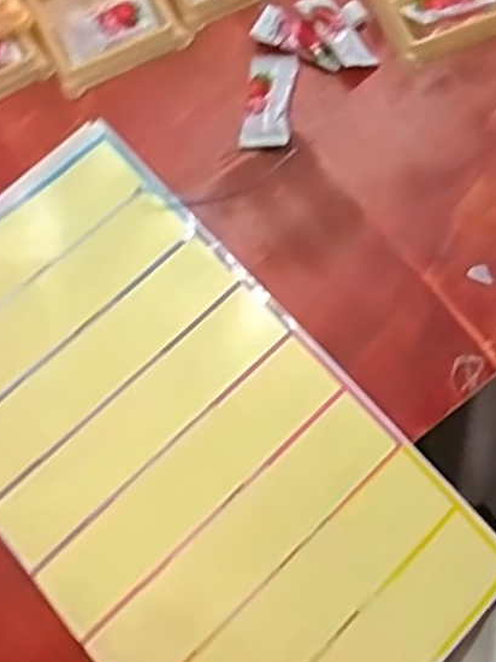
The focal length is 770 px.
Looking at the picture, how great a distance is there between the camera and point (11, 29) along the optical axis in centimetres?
45.9

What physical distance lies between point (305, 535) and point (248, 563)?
0.101 ft

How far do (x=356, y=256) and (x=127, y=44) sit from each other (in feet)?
0.618

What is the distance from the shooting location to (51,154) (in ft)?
1.489

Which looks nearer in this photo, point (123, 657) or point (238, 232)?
point (123, 657)

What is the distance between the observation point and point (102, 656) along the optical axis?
38.5cm

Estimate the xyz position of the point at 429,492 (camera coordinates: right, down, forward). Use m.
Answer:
(0.091, 0.080, 0.384)

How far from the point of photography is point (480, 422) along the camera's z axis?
1.616 ft

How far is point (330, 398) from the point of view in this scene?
398 mm

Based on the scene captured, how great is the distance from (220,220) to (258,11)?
5.31 inches

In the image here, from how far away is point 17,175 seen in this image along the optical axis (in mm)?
455

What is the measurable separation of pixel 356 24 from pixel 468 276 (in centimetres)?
16.9

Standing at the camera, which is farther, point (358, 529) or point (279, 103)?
point (279, 103)

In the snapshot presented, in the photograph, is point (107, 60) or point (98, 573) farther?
point (107, 60)

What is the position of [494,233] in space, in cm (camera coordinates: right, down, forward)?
(13.6, -5.4, 40.6)

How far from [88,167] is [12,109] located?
6.5 centimetres

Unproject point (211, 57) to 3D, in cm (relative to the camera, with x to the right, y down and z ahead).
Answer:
(-2.2, -16.4, 45.1)

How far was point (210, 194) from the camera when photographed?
17.04 inches

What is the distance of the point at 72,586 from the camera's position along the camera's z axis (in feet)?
1.291

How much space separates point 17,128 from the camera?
1.524 feet

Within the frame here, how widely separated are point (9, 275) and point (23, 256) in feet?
0.042
